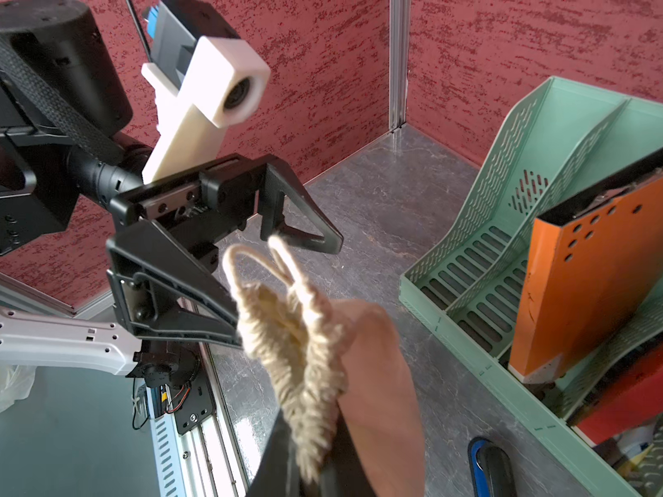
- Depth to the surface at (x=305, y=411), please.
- 69 millimetres
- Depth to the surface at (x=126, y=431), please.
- 481 millimetres
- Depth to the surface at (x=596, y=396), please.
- 352 millimetres
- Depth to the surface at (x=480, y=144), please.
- 680 millimetres
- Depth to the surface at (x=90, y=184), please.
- 181 millimetres
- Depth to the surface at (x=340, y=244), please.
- 208 millimetres
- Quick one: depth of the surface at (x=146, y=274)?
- 119 millimetres
